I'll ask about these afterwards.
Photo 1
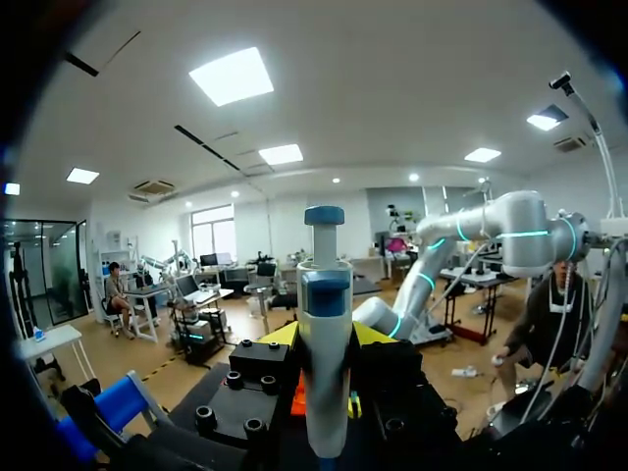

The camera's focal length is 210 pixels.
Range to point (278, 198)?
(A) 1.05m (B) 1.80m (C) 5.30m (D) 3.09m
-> (C) 5.30m
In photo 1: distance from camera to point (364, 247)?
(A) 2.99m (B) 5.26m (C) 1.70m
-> (B) 5.26m
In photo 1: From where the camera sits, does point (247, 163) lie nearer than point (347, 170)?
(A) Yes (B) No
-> (A) Yes
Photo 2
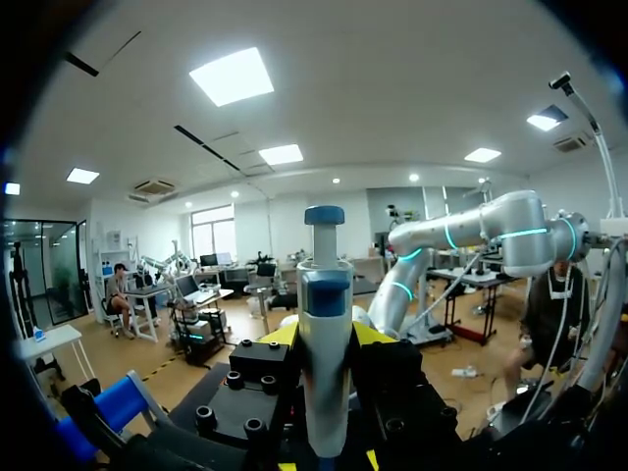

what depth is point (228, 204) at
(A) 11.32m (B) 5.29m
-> (B) 5.29m
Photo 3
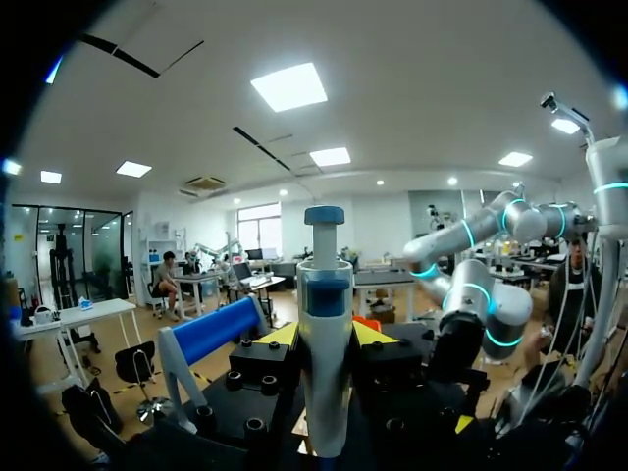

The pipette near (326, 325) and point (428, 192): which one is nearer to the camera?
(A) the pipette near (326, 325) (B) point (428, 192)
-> (A) the pipette near (326, 325)
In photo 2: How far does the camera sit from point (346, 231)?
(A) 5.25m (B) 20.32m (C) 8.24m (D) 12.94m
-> (A) 5.25m
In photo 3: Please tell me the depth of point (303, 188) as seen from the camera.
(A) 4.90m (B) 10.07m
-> (A) 4.90m
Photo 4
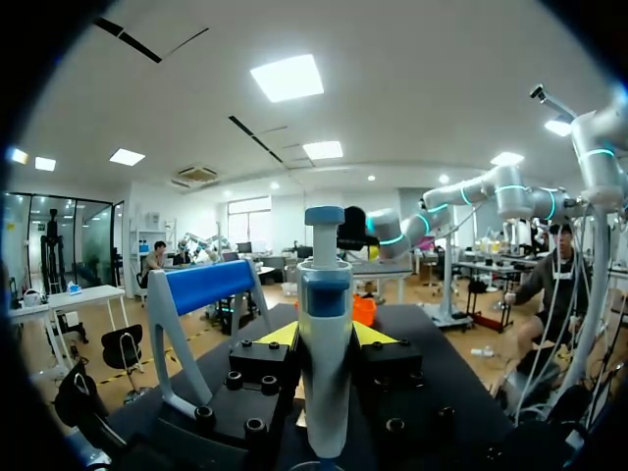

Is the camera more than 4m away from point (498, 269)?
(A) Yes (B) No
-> (B) No
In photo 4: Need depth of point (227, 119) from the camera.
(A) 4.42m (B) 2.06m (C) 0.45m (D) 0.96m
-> (B) 2.06m
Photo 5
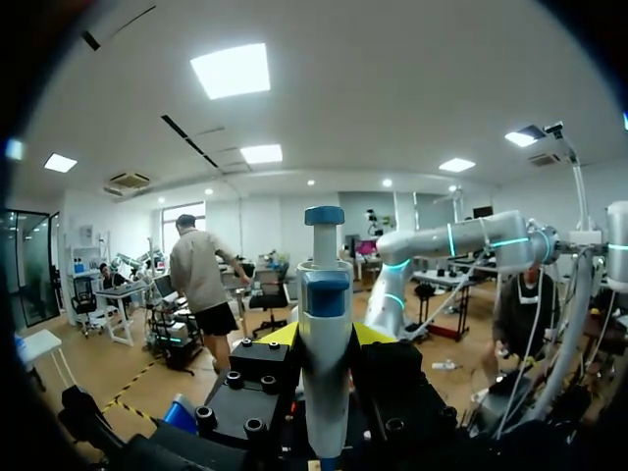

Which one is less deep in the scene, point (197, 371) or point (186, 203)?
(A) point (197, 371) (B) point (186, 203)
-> (A) point (197, 371)
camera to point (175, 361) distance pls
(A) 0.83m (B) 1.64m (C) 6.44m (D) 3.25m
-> (B) 1.64m
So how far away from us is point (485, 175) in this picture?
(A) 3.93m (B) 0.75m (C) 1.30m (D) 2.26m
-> (A) 3.93m
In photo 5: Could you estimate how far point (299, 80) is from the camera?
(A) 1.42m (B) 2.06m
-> (A) 1.42m
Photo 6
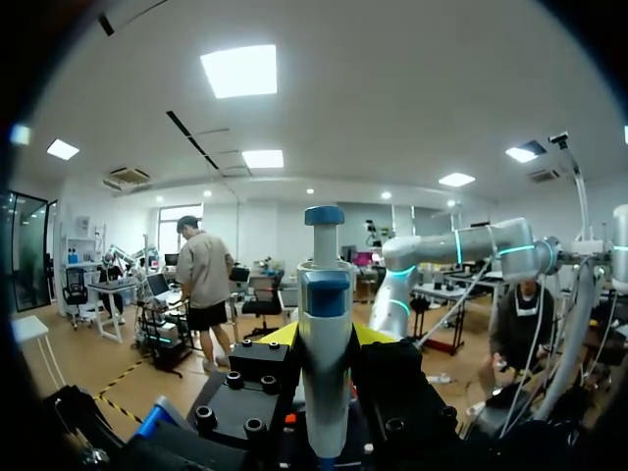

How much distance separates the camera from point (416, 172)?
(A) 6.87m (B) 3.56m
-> (B) 3.56m
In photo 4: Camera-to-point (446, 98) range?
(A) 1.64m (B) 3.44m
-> (A) 1.64m
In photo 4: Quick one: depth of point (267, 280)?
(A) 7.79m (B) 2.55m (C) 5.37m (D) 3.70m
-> (C) 5.37m
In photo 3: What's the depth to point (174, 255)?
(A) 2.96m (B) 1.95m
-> (A) 2.96m
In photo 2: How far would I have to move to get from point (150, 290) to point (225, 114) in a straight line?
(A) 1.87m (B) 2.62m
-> (B) 2.62m
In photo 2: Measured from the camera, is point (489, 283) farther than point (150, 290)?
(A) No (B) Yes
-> (A) No
